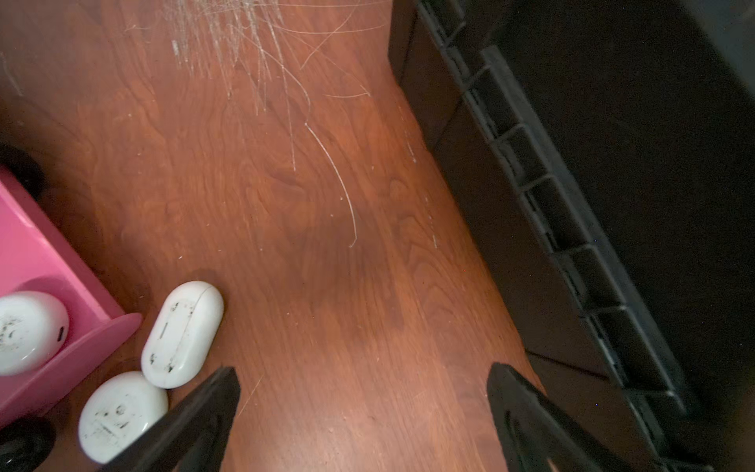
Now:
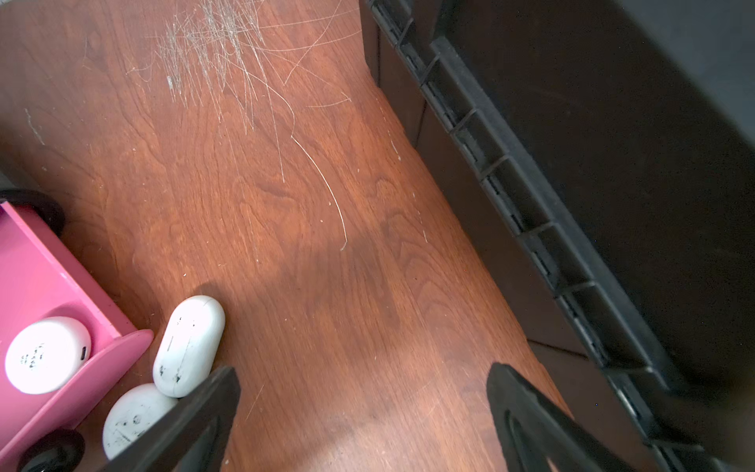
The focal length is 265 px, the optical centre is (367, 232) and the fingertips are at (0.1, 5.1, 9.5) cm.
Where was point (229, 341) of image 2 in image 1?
[226, 332]
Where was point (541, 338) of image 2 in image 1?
[543, 351]
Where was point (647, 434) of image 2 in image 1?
[657, 452]
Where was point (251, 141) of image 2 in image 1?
[262, 123]
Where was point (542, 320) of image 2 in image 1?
[549, 335]
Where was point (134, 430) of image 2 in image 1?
[117, 422]
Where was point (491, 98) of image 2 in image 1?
[538, 115]
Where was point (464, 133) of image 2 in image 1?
[505, 146]
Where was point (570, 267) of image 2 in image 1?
[601, 290]
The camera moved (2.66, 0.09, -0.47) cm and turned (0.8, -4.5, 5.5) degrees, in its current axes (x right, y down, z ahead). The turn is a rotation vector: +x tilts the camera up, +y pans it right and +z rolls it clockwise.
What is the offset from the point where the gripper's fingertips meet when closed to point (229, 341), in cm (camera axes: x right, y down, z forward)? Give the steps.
In image 1: (226, 332)
Lens distortion: small
Corrected for the turn = (226, 332) rotated by (-0.8, 4.5, -5.5) degrees = (261, 344)
Disparity in x = 261 - 229 = 32 px
Pixels from centre = 261 - 367 = -106 px
Depth = (focal length · move right - pixels from centre · move ahead) / disparity = (265 · 2.66 - (-106) · (-0.47)) / 32 = (704.9 - 49.82) / 32 = 655.08 / 32 = 20.5 cm
Right of the camera ≈ -10.7 cm
Down from the camera ≈ 7.9 cm
Offset = (right, down, depth) - fingertips = (-10.7, 7.9, 20.5) - (0.1, 5.1, 9.5) = (-10.8, 2.8, 11.0) cm
If I closed now, would that point be between the fingertips? no
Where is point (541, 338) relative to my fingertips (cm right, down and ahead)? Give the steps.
In image 1: (543, 351)
Lens distortion: small
Corrected for the turn = (543, 351) rotated by (-0.8, 4.5, -5.5) degrees = (588, 343)
Disparity in x = 588 - 541 = 47 px
Pixels from centre = 588 - 367 = 221 px
Depth = (focal length · move right - pixels from centre · move ahead) / disparity = (265 · 2.66 - 221 · (-0.47)) / 47 = (704.9 - (-103.87)) / 47 = 808.77 / 47 = 17.2 cm
Right of the camera ≈ 11.3 cm
Down from the camera ≈ 6.4 cm
Offset = (right, down, depth) - fingertips = (11.3, 6.4, 17.2) - (0.1, 5.1, 9.5) = (11.2, 1.3, 7.7) cm
If I closed now, would that point be between the fingertips? no
